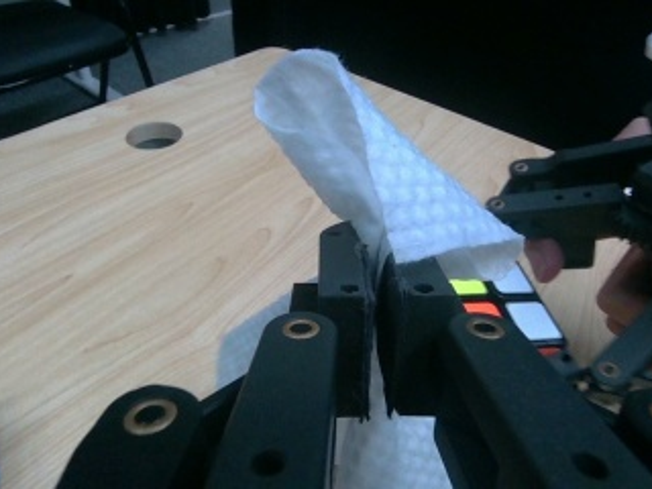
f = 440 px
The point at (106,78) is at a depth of 128.7 cm.
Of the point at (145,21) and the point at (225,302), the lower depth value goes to the point at (225,302).
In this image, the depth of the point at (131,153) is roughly 38.1 cm.
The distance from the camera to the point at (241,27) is 135.4 cm.
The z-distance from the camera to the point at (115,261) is 28.9 cm.
